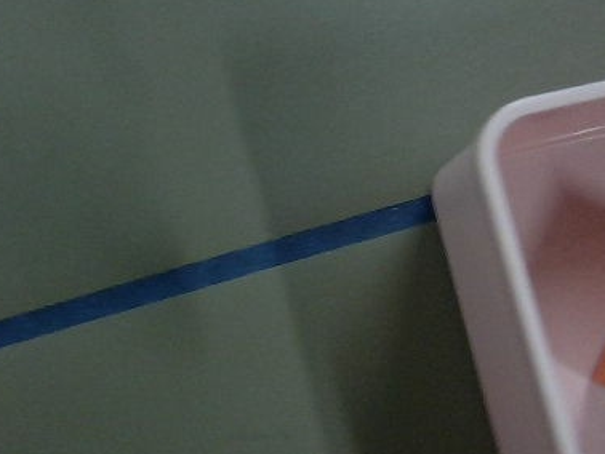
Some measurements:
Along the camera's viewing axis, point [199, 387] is 28 cm out.
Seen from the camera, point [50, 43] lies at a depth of 28 cm.
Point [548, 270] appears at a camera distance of 28 cm.
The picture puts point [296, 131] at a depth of 28 cm.
